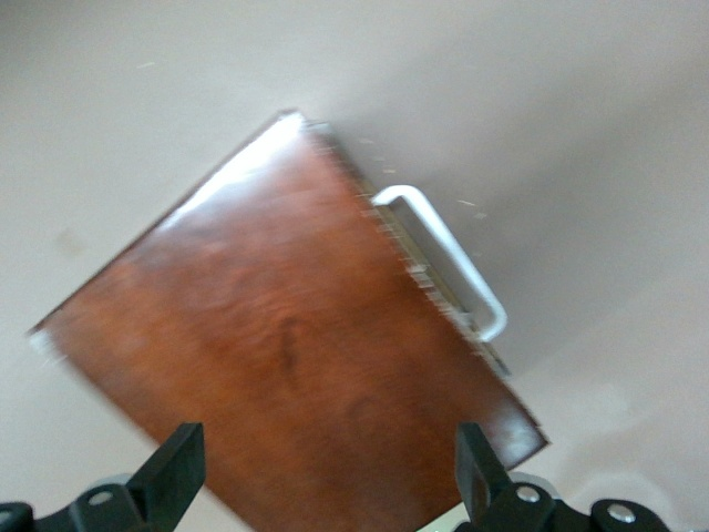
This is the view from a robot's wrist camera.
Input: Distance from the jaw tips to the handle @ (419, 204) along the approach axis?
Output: Roughly 22.7 cm ahead of the tips.
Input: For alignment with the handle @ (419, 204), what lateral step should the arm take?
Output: Approximately 6.4 cm to the right.
